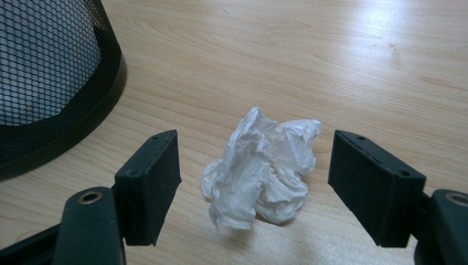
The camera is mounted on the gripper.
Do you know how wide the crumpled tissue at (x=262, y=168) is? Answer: 56 millimeters
